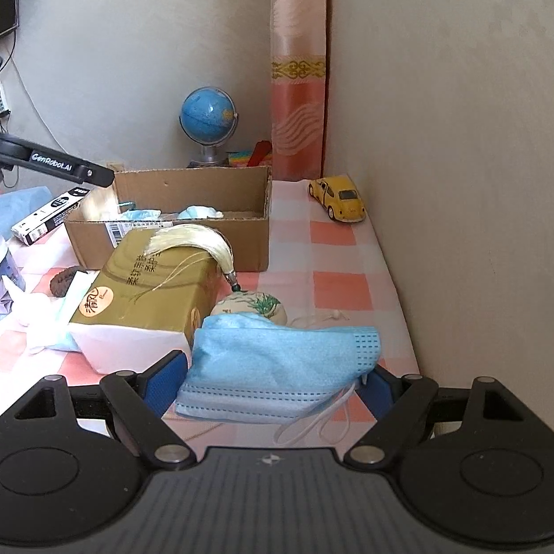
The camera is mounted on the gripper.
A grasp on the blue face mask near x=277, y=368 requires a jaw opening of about 36 millimetres.
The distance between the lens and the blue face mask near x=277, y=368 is 113 millimetres.
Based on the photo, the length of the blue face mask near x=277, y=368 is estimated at 60 millimetres.
